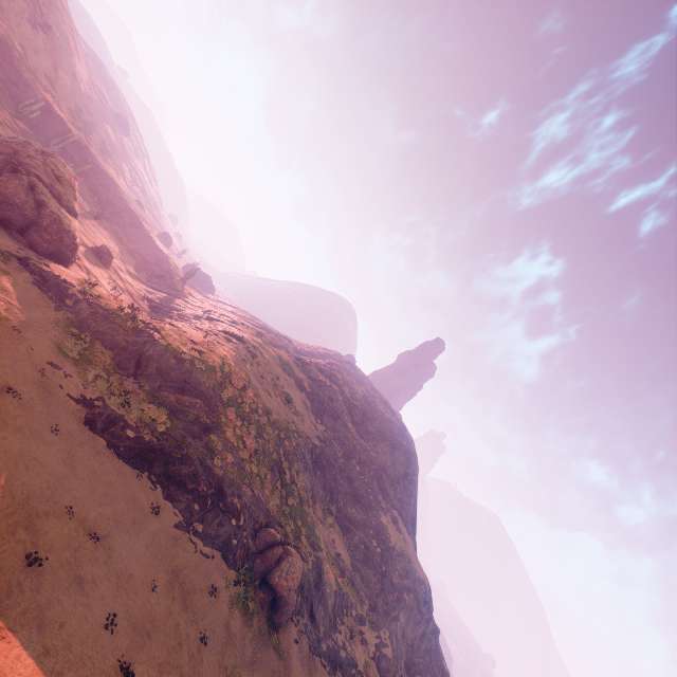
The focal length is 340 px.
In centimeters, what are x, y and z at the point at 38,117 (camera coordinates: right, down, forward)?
(-4612, -3392, 5206)

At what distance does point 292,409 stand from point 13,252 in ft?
93.3

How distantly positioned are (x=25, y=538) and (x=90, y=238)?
41629 millimetres

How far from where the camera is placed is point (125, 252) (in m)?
57.0

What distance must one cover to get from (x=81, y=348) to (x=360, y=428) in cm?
4315

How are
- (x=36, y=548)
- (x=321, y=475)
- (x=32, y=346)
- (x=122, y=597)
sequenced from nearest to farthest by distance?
(x=36, y=548) < (x=122, y=597) < (x=32, y=346) < (x=321, y=475)

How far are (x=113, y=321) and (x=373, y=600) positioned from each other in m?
36.8

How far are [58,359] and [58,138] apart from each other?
171 ft

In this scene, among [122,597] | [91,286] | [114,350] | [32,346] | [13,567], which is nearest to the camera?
[13,567]

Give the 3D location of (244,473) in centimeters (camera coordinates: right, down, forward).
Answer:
(-692, 997, 2503)

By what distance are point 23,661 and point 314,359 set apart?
60.7m

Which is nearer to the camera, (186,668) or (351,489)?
(186,668)

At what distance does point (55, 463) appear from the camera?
14312 mm

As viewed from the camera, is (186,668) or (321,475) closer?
(186,668)

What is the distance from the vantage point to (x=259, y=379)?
124 ft

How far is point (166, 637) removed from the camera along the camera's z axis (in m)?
14.0

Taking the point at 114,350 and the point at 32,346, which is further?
the point at 114,350

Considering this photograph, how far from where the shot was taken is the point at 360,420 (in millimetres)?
57469

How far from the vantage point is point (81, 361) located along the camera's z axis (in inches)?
754

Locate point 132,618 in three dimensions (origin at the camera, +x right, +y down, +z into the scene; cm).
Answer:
(-797, 1084, 1312)

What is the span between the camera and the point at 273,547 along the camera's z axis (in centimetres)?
2373

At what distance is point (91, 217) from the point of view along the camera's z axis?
50.1 meters

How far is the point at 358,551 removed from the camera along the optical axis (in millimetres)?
38000
